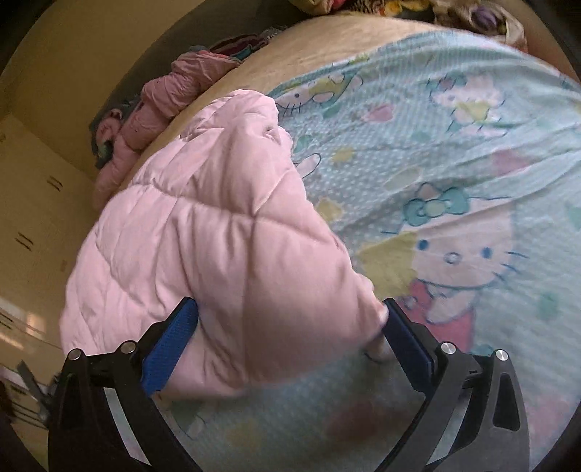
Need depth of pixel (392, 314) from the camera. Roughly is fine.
Roughly 3 in.

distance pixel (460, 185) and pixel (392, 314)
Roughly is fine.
Roughly 4 in.

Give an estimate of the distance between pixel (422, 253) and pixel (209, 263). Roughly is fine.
I'd say 4 in.

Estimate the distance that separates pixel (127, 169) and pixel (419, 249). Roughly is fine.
They're about 59 in apart.

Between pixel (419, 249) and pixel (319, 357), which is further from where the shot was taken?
It's pixel (419, 249).

